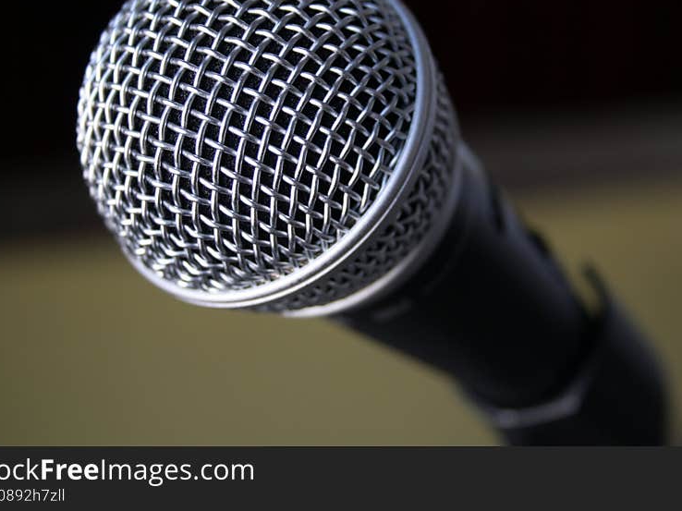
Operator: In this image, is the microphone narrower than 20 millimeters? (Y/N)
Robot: N.
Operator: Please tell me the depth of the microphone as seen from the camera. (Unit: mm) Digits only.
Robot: 147
